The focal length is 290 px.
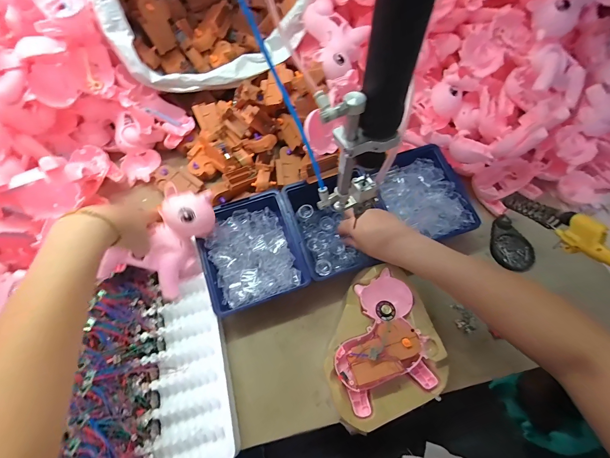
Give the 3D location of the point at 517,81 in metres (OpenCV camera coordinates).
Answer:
(0.372, -0.258, 0.512)

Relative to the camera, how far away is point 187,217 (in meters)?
0.394

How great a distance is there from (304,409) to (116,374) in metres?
0.251

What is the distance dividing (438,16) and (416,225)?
0.415m

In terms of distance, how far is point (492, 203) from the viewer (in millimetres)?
537

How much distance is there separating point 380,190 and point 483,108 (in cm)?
23.9

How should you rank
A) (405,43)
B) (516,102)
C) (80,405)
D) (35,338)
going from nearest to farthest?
(405,43) < (35,338) < (80,405) < (516,102)

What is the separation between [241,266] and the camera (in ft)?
1.444

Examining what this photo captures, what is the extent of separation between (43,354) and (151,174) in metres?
0.392

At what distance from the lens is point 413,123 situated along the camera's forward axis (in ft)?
1.886

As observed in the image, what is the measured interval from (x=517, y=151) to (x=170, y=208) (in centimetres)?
54.4

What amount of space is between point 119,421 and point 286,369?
212 mm

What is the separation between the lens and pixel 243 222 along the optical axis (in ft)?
1.538

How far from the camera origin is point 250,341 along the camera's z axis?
440 mm

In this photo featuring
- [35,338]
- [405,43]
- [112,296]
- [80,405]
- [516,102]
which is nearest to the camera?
[405,43]

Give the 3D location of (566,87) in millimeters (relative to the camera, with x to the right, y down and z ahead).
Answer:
(472, -255, 530)

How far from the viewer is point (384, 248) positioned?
15.53 inches

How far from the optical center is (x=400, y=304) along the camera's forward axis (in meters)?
0.420

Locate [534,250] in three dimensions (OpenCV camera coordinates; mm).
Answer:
(388, 37, 496)

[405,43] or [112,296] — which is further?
[112,296]

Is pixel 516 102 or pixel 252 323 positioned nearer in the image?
pixel 252 323

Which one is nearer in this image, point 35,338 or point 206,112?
point 35,338

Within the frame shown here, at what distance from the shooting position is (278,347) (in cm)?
44.0
